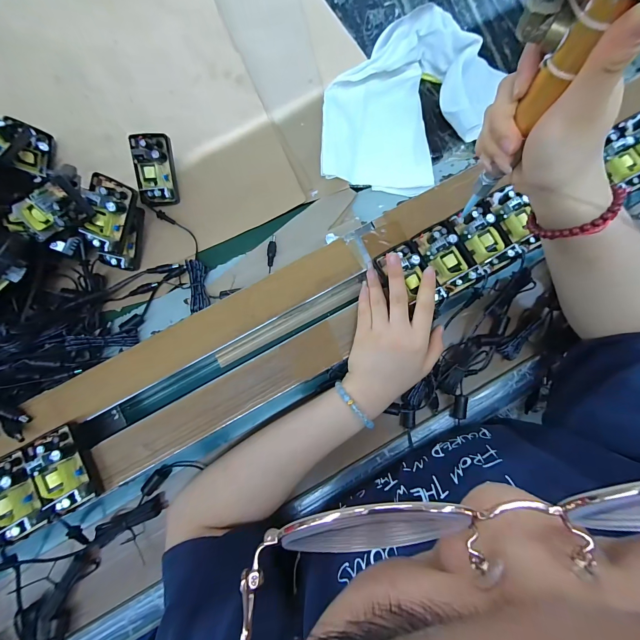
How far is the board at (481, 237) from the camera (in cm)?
32.9
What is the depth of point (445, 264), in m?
0.317
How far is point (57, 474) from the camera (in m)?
0.277
